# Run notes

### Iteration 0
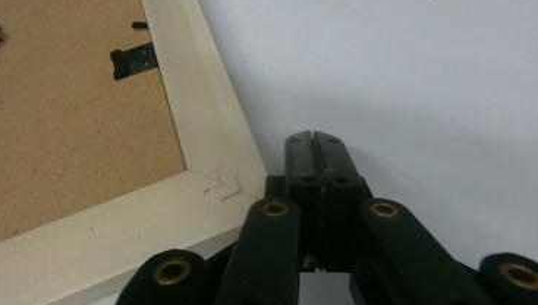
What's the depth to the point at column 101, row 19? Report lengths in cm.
Close to 17.9 centimetres.
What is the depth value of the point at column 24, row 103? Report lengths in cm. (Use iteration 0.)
It's about 16.1 centimetres away.

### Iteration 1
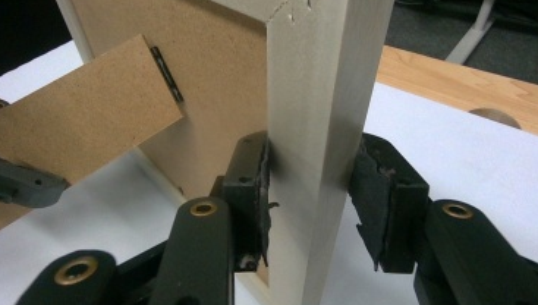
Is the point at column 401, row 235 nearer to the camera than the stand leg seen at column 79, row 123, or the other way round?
That would be the point at column 401, row 235.
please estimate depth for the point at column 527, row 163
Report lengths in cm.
Close to 24.5 centimetres.
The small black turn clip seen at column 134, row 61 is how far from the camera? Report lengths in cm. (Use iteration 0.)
16.6 centimetres from the camera.
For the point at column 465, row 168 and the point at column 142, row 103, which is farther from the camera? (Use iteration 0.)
The more distant is the point at column 142, row 103.
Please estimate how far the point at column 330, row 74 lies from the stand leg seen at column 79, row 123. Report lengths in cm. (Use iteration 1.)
15.8 centimetres or so.
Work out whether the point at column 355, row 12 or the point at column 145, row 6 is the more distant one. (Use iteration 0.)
It's the point at column 145, row 6.
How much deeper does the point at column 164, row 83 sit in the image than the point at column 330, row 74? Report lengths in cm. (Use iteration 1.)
by 10.9 centimetres
